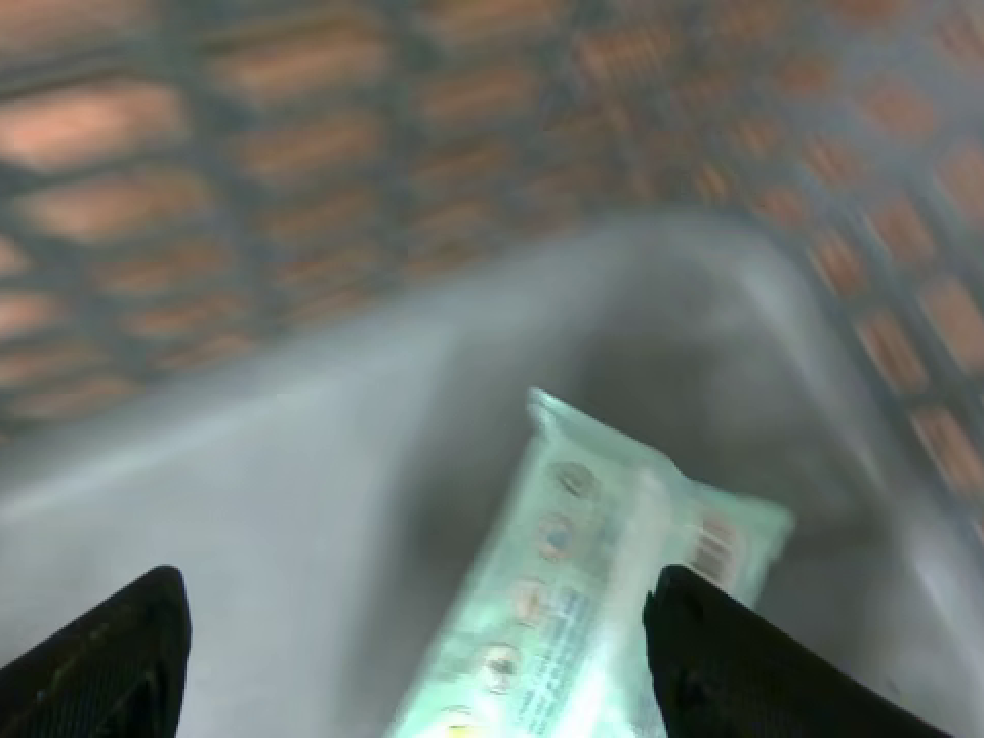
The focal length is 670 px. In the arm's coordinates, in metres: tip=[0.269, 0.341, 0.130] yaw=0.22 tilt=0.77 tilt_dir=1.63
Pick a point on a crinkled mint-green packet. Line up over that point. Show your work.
Crinkled mint-green packet: at (519, 628)
Where the gripper would land: (352, 591)
Error right in the image ≈ 0.047 m
Error up in the image ≈ -0.009 m
Image right, in the arm's axes = (cos(yaw), sin(yaw)) = (cos(0.22), sin(0.22)) = (0.976, 0.218)
Image up, in the arm's axes = (-sin(yaw), cos(yaw)) = (-0.218, 0.976)
Move = error right × image right + error up × image up = 0.047 × (0.976, 0.218) + (-0.009) × (-0.218, 0.976) = (0.048, 0.001) m
Target = tip + move = (0.269, 0.341) + (0.048, 0.001) = (0.317, 0.342) m
Length of the move = √(0.048² + 0.001²) = 0.048 m
Already lined up (within 0.02 m)? 0.048 ≥ 0.02, so no
